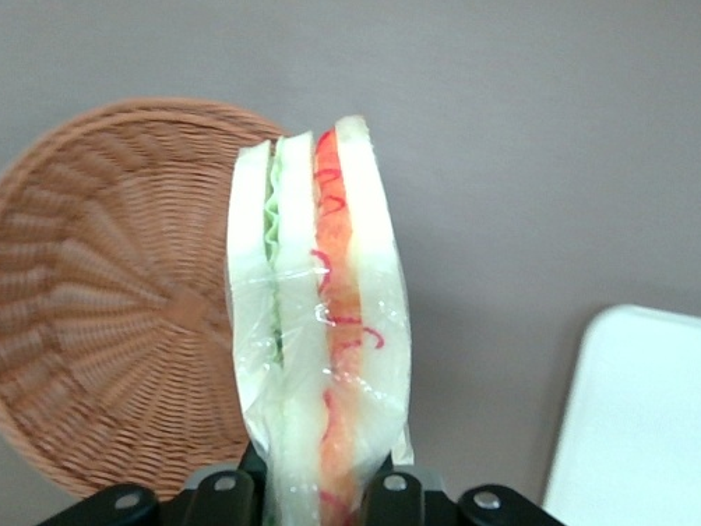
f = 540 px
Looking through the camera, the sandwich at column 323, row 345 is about 14.5 centimeters away.
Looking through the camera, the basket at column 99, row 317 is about 41.0 centimeters away.
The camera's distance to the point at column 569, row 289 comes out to 41.1 centimeters.
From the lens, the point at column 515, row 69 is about 39.5 centimeters away.
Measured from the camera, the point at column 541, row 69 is 39.4 centimeters away.
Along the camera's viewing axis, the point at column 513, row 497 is 10.7 centimeters out.
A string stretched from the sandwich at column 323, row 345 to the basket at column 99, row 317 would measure 32.1 centimeters.
